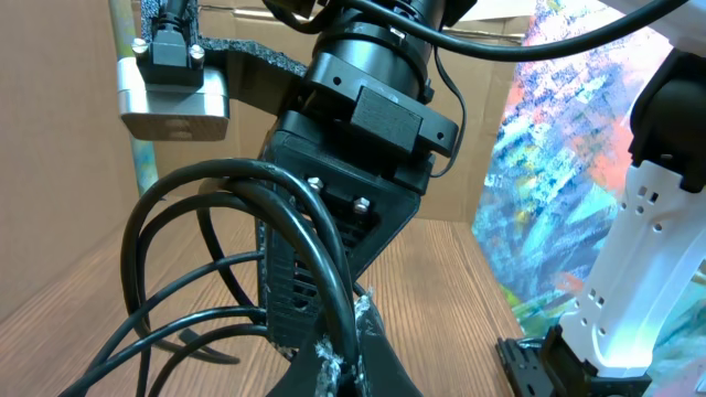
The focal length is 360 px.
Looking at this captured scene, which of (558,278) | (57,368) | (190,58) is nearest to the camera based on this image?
(190,58)

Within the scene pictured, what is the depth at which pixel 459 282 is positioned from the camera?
2.290ft

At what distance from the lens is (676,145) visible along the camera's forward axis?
0.835 feet

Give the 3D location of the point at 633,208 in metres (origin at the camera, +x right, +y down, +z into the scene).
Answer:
(0.226, 0.008, 0.286)

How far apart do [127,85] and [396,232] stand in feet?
0.39

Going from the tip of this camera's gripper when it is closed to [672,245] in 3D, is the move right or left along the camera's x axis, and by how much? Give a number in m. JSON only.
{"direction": "right", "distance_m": 0.240}

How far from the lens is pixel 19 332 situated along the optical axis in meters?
0.51

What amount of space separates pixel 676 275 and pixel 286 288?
31.0 cm

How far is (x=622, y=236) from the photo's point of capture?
29.5 centimetres

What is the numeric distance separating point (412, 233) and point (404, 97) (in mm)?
734

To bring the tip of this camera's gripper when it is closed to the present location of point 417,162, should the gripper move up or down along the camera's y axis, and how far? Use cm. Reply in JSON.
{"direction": "up", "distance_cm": 4.9}

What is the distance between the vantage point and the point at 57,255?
1.996 feet

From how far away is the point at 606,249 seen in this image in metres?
0.31

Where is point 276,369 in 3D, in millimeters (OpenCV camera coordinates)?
(-107, 235, 490)

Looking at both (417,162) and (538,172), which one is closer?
(417,162)

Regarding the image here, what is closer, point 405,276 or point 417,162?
point 417,162

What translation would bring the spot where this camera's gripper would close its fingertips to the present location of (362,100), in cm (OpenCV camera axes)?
(0.4, -6.9, 3.4)

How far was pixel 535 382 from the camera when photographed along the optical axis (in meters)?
0.48

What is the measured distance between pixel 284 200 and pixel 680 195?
0.978ft

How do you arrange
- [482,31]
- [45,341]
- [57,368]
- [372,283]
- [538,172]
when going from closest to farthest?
[57,368]
[45,341]
[372,283]
[482,31]
[538,172]

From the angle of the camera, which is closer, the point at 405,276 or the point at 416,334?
the point at 416,334

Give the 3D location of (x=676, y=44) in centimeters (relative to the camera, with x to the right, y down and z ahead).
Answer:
(21.4, -10.2, 23.5)

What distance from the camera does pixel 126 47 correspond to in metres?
0.74

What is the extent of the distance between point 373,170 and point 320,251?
6.8 cm

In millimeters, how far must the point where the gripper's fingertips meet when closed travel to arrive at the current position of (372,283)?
591

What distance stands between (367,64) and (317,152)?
0.05m

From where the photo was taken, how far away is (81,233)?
65.9 centimetres
